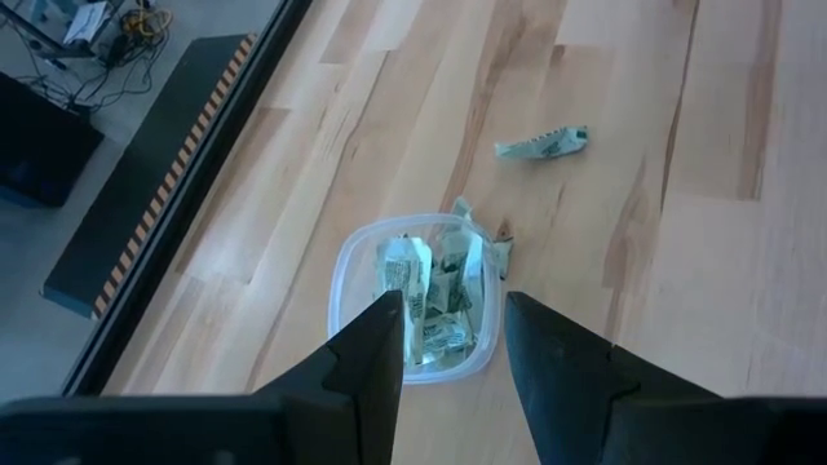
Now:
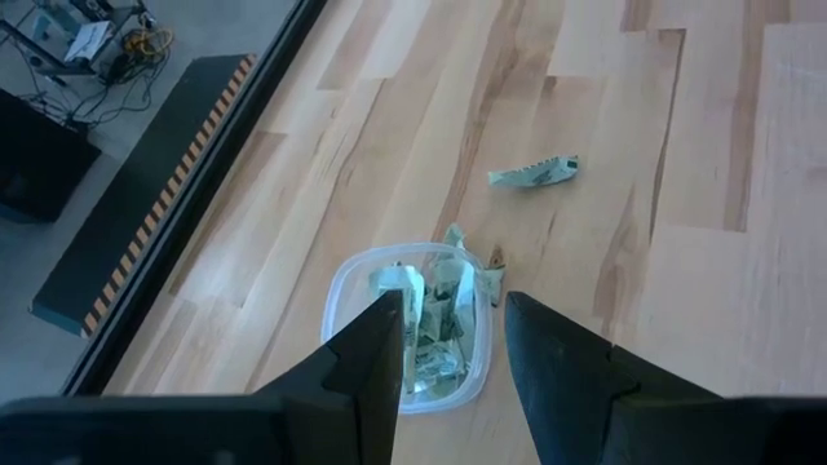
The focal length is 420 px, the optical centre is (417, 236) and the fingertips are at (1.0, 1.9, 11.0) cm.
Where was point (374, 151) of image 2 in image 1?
[378, 126]
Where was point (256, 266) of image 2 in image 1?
[261, 244]
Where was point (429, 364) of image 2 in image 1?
[437, 336]
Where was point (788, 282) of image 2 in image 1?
[803, 251]
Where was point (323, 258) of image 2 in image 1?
[328, 235]
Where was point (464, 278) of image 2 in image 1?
[472, 249]
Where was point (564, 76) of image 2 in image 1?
[572, 45]
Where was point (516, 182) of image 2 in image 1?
[524, 154]
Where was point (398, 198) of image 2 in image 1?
[404, 171]
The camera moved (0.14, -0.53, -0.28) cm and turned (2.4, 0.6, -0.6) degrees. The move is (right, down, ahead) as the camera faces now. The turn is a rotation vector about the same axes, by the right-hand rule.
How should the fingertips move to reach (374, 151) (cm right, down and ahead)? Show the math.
Same point in image 1: (378, 126)
Lens distortion: small
Without the rotation = (378, 126) rotated by (-2.4, -0.6, 0.6) degrees = (375, 144)
Disparity in y = 144 - 151 = -7 px, too small to triangulate
Estimated depth ≈ 34.0 cm
Right of the camera = (x - centre x) · depth / focal length = (374 - 417) · 34.0 / 420 = -3.5 cm
Down from the camera = (y - centre y) · depth / focal length = (151 - 236) · 34.0 / 420 = -6.9 cm
From the fingertips = (right, down, depth) - fingertips = (-3.5, -6.9, 34.0) - (1.0, 1.9, 11.0) = (-4.5, -8.8, 23.0) cm
Between the fingers? no
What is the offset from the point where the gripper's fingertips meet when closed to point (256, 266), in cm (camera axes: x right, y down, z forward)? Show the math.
Same point in image 1: (261, 244)
Lens distortion: small
Without the rotation = (261, 244) rotated by (-2.4, -0.6, 0.6) degrees = (256, 260)
Disparity in y = 260 - 266 = -6 px, too small to triangulate
Estimated depth ≈ 33.0 cm
Right of the camera = (x - centre x) · depth / focal length = (256 - 417) · 33.0 / 420 = -12.7 cm
Down from the camera = (y - centre y) · depth / focal length = (266 - 236) · 33.0 / 420 = 2.4 cm
From the fingertips = (right, down, depth) - fingertips = (-12.7, 2.4, 33.0) - (1.0, 1.9, 11.0) = (-13.7, 0.5, 22.0) cm
Between the fingers? no
